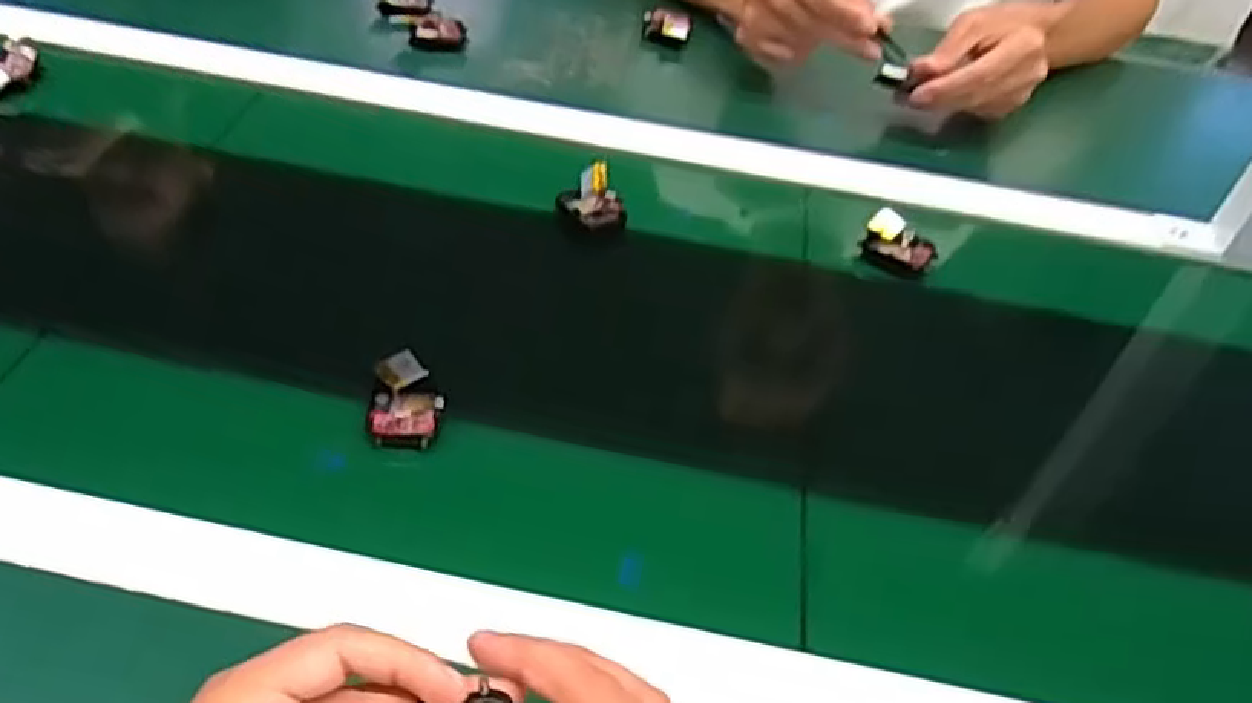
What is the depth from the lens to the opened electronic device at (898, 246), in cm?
64.9
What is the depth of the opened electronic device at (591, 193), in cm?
64.1
